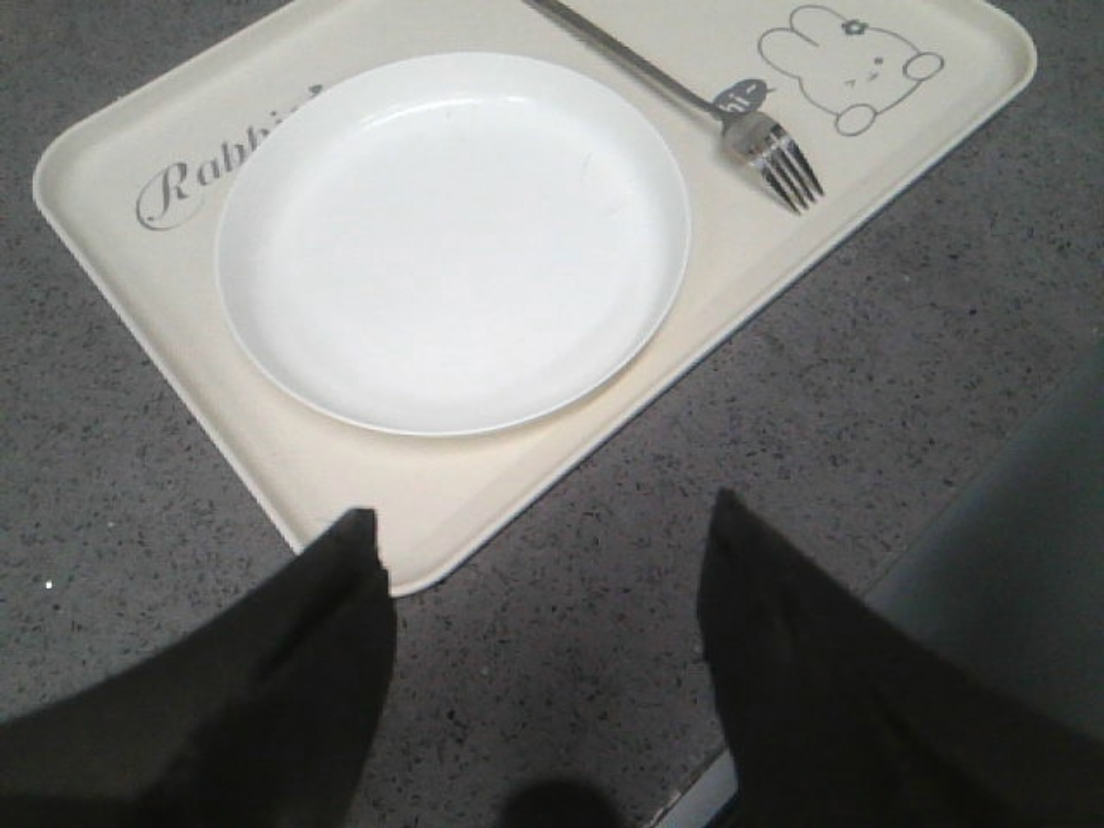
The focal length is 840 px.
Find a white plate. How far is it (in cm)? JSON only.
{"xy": [454, 242], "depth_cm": 34.7}
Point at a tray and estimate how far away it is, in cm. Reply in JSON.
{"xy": [131, 188], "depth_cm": 37.0}
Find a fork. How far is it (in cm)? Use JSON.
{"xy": [752, 137], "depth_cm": 34.7}
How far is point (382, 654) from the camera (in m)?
0.108
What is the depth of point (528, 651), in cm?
27.1
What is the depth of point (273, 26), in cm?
40.7
